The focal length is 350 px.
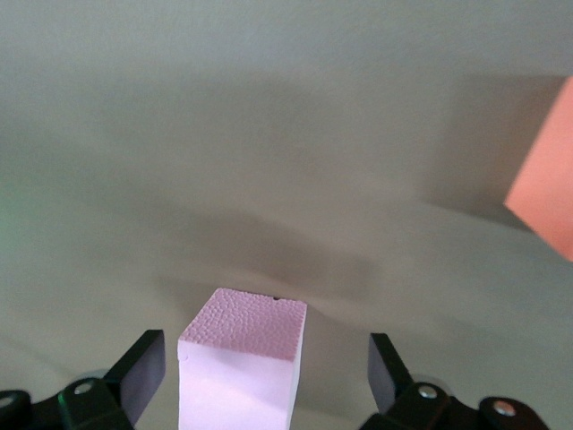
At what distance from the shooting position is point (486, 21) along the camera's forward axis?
14.5 centimetres

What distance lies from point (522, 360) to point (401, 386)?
0.443 ft

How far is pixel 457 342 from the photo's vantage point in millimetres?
205

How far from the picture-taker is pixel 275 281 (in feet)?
0.707

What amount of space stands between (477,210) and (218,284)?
0.517ft

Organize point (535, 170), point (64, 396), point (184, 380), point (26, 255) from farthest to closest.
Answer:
point (26, 255) > point (184, 380) > point (535, 170) > point (64, 396)

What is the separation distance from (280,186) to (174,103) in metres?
0.073

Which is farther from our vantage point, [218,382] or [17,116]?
[17,116]

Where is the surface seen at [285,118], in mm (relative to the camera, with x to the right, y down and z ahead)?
(-2, -51, 177)

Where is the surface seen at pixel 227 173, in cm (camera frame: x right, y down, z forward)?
(-3.5, -2.6, 19.5)

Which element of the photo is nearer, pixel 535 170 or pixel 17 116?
pixel 535 170

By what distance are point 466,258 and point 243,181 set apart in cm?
12.8

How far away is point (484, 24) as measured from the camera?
0.477 ft

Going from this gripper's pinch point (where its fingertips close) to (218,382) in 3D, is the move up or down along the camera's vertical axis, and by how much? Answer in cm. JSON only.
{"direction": "down", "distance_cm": 2.0}

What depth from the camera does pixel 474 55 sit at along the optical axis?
0.150m

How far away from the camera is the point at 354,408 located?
0.791 feet

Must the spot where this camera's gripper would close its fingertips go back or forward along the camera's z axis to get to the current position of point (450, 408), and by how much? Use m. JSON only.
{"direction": "back", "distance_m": 0.064}

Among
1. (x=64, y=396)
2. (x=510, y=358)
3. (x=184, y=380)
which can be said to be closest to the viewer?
(x=64, y=396)

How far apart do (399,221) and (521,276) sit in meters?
0.070

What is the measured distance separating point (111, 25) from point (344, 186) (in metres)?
0.147

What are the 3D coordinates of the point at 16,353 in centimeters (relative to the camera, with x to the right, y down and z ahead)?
(-23.5, 11.6, 29.7)

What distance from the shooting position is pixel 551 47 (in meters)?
0.144

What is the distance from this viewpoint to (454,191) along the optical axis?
0.173 m

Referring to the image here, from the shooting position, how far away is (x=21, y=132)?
0.213m

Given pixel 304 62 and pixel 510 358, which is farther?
pixel 510 358

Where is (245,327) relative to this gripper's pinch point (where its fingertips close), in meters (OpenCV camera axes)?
(-0.013, -0.004, 0.021)

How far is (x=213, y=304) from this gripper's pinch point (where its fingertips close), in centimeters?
5.6
